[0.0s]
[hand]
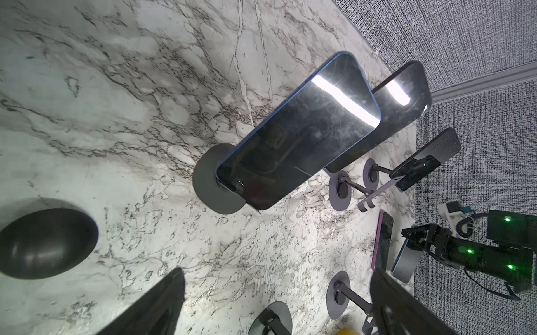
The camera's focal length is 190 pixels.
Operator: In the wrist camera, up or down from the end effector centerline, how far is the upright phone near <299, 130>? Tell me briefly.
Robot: Go 0.05 meters up.
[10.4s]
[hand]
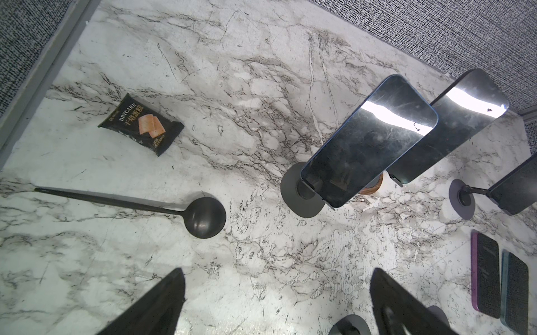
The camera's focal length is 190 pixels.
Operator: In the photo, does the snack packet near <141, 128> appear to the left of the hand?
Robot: Yep.
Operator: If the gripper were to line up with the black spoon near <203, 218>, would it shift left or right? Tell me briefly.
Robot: The black spoon near <203, 218>? left.
